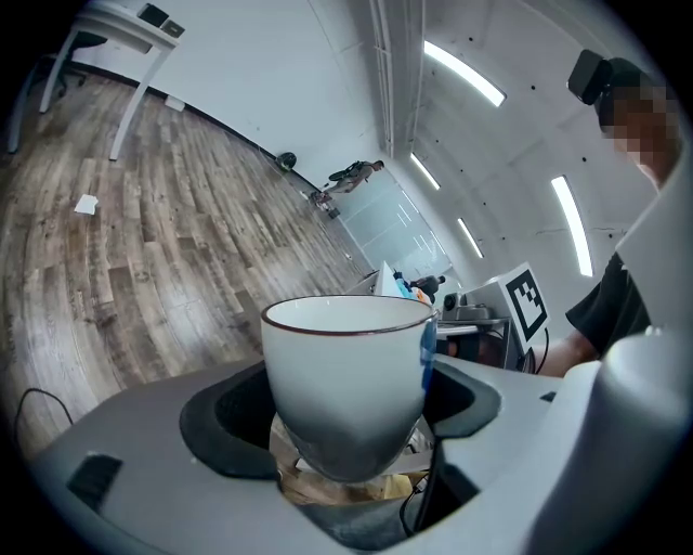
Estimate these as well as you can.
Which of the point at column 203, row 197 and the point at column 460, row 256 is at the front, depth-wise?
the point at column 203, row 197
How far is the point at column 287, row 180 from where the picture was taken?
approx. 2.99 m
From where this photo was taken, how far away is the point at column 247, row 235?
approx. 1.20 m
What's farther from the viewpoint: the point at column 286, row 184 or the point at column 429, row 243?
the point at column 429, row 243
